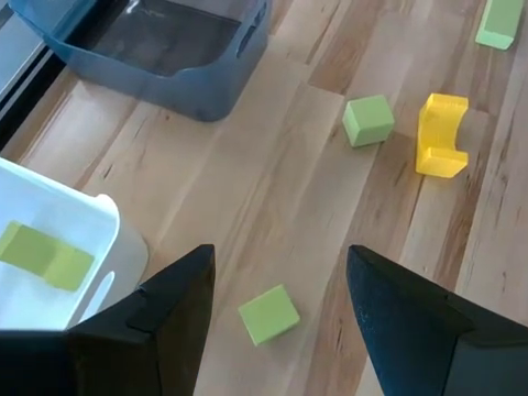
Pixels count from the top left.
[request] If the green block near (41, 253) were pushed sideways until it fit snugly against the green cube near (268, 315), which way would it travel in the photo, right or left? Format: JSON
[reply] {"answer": "right"}
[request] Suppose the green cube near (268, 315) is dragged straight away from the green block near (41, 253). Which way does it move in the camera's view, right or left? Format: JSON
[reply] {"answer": "right"}
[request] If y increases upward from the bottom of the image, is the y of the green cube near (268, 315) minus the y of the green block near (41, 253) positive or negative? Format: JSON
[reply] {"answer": "negative"}
